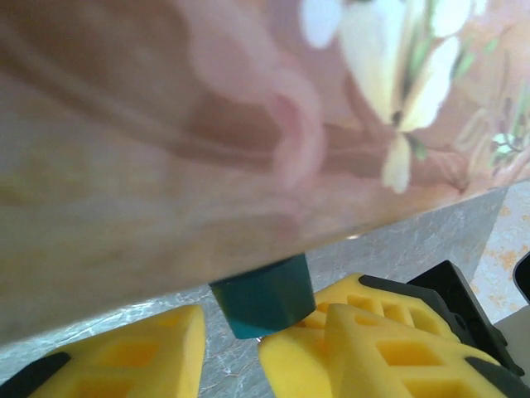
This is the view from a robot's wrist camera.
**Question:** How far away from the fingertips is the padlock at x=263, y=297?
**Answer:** 18 mm

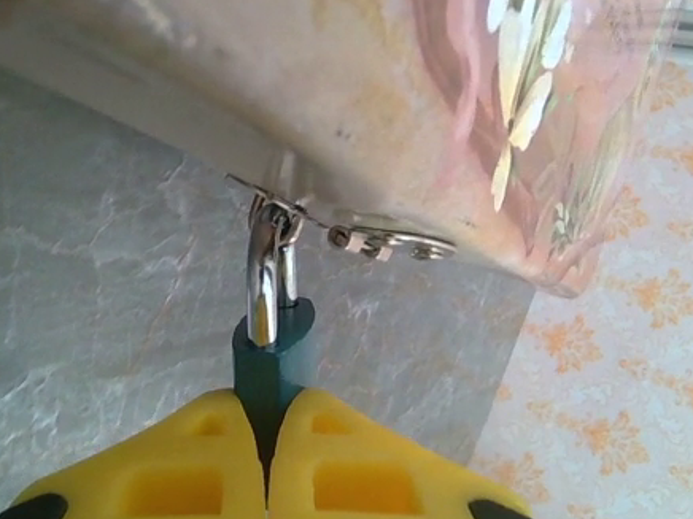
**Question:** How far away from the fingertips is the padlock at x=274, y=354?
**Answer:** 14 mm

